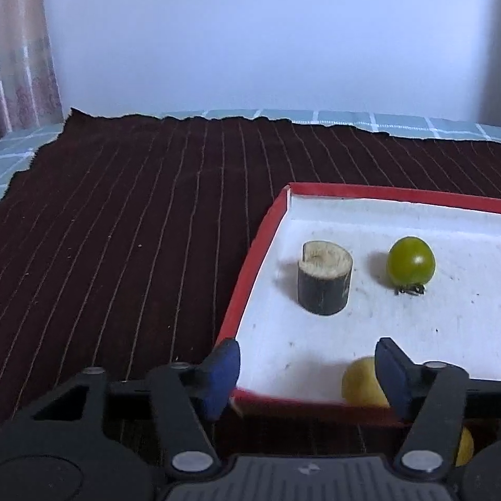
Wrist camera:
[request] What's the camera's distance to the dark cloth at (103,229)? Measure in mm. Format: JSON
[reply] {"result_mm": 320}
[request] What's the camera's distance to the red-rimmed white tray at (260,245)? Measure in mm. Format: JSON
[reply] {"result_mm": 255}
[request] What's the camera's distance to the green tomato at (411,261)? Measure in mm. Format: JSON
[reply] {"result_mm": 249}
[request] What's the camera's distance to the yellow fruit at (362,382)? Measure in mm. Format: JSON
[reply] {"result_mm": 178}
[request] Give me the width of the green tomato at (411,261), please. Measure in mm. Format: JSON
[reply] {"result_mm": 34}
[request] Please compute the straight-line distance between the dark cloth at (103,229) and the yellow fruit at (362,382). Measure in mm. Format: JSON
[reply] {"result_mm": 267}
